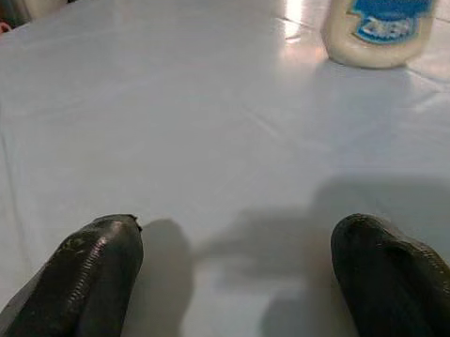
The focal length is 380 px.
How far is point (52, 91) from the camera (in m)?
0.219
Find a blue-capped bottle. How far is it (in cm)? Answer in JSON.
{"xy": [376, 27], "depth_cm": 20.2}
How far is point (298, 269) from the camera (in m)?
0.116
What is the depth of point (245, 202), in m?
0.140
